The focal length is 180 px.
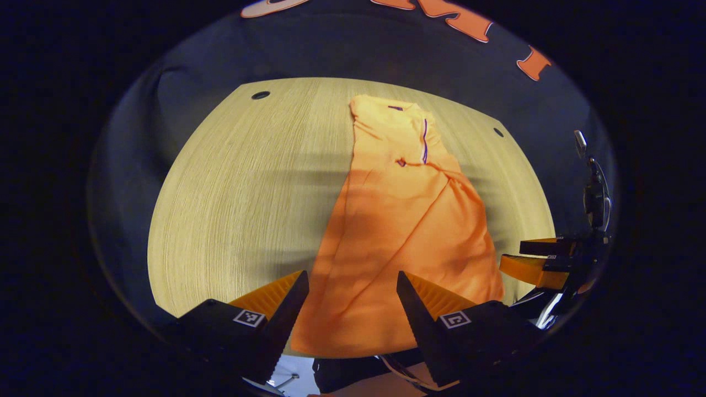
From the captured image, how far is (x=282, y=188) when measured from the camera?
0.847ft

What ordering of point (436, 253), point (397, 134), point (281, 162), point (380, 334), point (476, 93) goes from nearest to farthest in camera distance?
point (380, 334) < point (436, 253) < point (281, 162) < point (397, 134) < point (476, 93)

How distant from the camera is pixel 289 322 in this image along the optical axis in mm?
88

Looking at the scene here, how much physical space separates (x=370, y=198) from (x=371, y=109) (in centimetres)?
27.0

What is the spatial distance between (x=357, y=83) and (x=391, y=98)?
141mm

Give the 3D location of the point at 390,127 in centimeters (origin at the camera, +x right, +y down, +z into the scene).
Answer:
(8.0, -18.9, 34.6)

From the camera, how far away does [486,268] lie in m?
0.228

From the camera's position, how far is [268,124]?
1.064 ft

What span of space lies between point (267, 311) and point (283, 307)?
0.038ft

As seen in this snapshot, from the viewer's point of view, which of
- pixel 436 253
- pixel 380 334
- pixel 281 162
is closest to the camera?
pixel 380 334

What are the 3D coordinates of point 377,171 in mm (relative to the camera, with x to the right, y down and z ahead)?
(40, -60, 290)

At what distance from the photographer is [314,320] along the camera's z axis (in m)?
0.173

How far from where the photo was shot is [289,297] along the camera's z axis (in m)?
0.101

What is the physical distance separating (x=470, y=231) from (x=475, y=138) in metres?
0.357

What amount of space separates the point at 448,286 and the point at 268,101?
620mm

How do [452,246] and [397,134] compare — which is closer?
[452,246]

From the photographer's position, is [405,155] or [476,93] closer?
[405,155]

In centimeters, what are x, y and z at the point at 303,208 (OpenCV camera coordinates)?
(-7.4, 0.8, 24.9)

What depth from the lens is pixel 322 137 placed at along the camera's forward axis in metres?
0.319

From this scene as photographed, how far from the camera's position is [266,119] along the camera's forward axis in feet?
1.092

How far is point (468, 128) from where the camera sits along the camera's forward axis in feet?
1.401

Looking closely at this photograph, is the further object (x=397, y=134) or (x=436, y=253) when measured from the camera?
(x=397, y=134)

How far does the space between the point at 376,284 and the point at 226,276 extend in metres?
0.212
